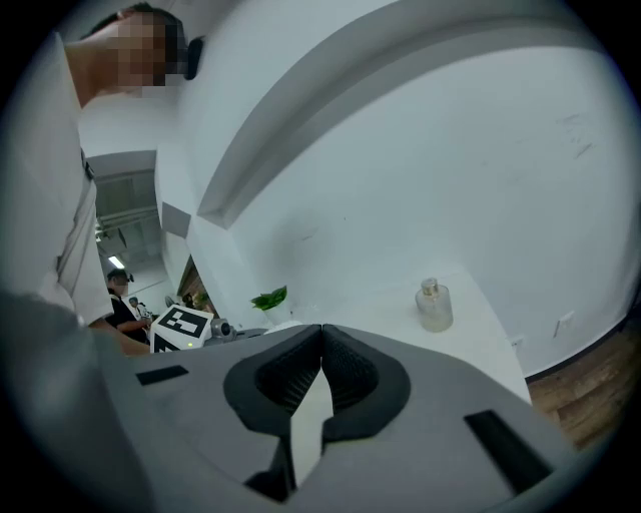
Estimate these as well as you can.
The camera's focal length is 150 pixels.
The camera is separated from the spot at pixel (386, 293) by 18.7 in.
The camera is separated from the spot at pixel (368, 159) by 15.8 in.
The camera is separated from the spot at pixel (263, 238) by 29.3 in.
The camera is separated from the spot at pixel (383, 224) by 17.1 in.
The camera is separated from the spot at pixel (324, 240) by 22.1 in.
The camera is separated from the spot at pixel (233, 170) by 24.7 in.
